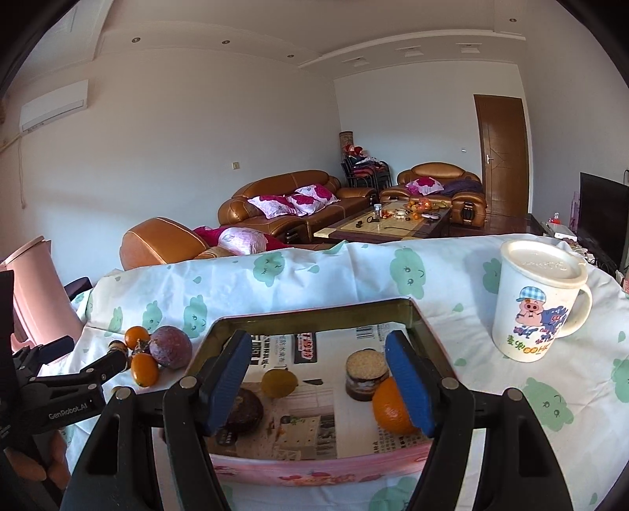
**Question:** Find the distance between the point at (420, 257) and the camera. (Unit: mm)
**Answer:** Roughly 281 mm.

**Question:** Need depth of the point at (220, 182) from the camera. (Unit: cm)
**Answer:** Roughly 254.4 cm.

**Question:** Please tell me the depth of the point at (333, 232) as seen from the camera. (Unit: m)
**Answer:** Roughly 1.721 m.

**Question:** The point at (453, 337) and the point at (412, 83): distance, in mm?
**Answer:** Roughly 4729 mm.

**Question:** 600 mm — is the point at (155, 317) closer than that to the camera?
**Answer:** Yes.

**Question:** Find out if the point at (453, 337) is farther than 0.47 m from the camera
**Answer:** No.

